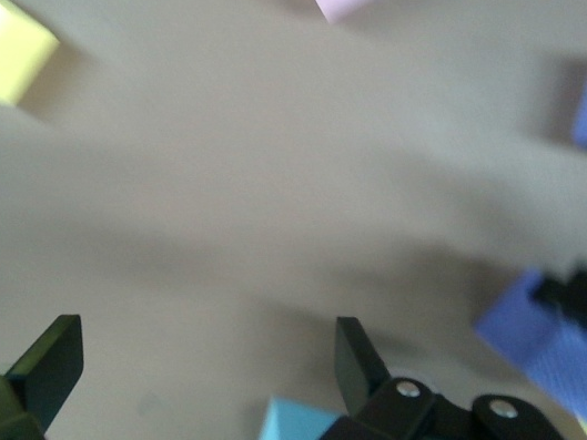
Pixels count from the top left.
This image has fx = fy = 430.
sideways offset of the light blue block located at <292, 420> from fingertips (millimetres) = 50 to the right
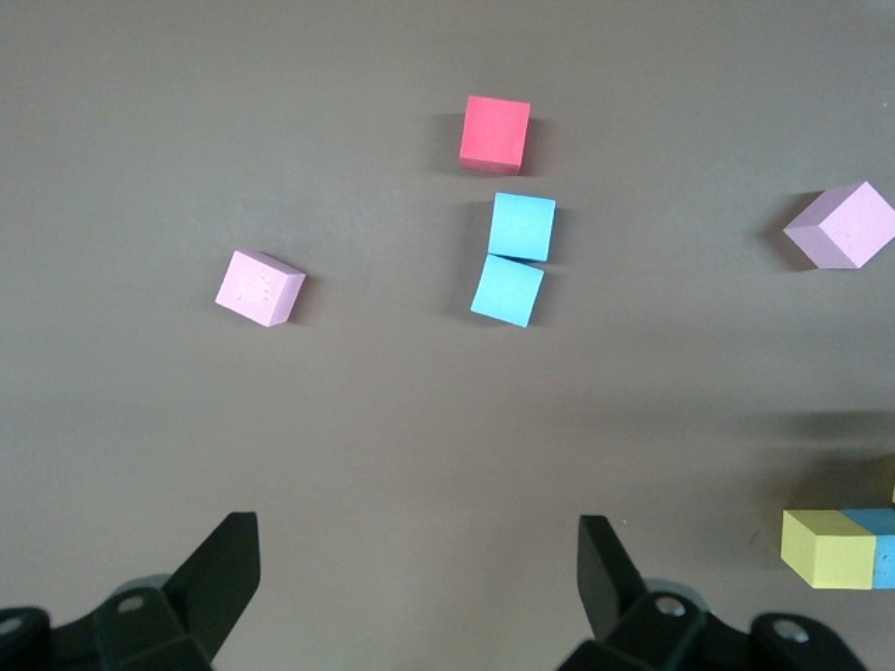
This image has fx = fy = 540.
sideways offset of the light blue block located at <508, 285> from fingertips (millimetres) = 67 to the right
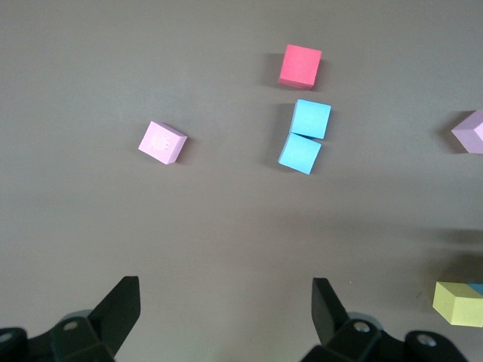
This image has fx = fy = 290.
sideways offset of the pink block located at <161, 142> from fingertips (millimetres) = 145 to the left
